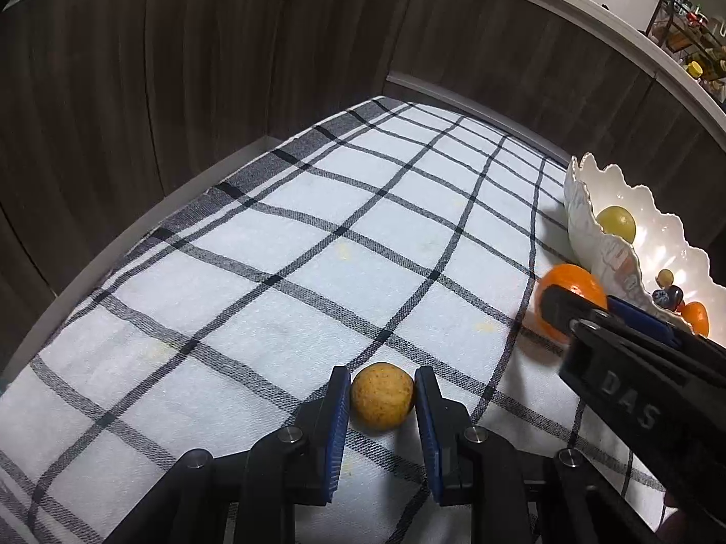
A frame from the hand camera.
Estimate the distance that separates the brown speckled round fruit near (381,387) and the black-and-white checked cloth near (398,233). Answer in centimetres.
11.5 centimetres
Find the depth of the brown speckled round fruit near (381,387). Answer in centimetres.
Around 10.8 centimetres.
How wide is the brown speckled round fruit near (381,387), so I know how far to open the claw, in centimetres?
I'd estimate 2.3 centimetres.
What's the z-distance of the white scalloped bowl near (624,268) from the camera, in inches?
About 6.1 inches.
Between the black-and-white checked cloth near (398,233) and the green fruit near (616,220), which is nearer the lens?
It's the black-and-white checked cloth.
